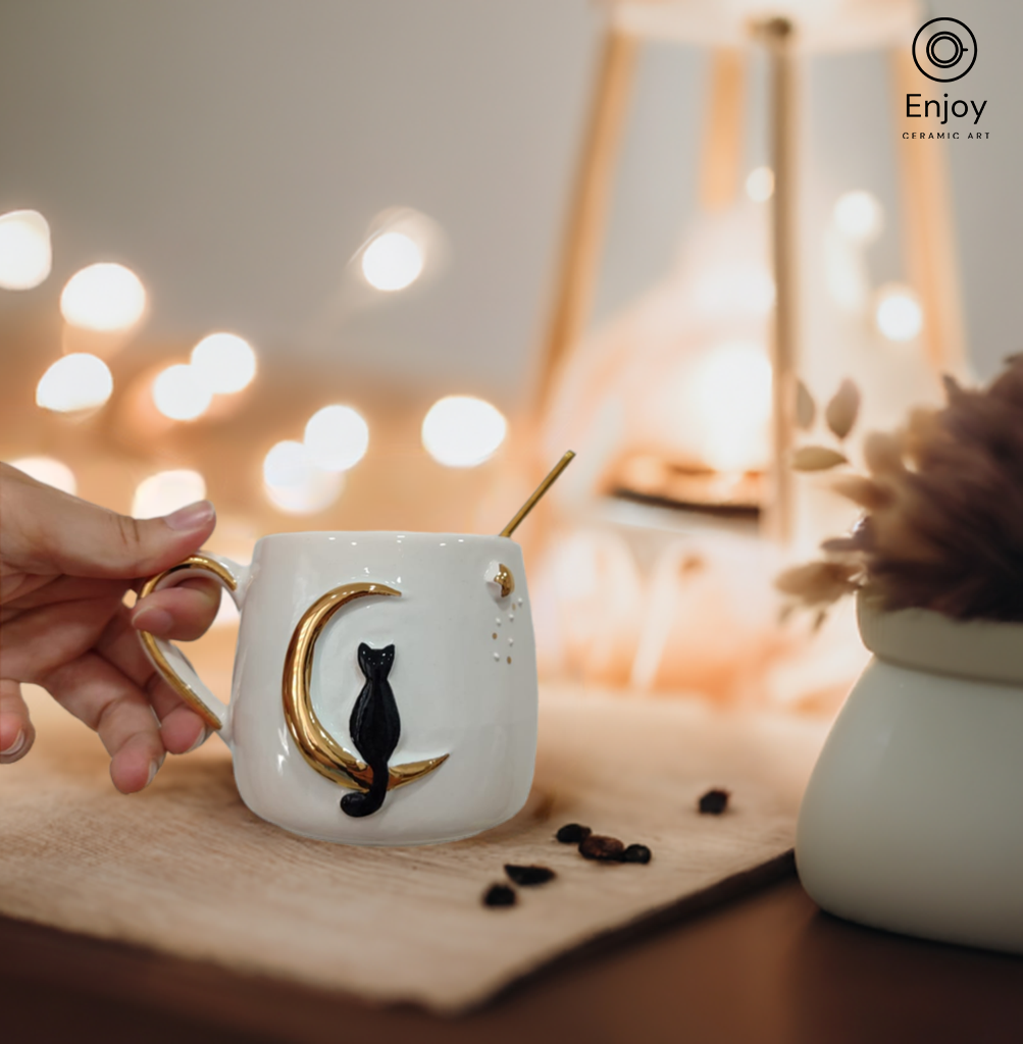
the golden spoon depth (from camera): 45.9 cm
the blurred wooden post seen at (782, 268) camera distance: 87.4 cm
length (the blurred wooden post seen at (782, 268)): 32.7 cm
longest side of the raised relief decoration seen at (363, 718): 6.4 cm
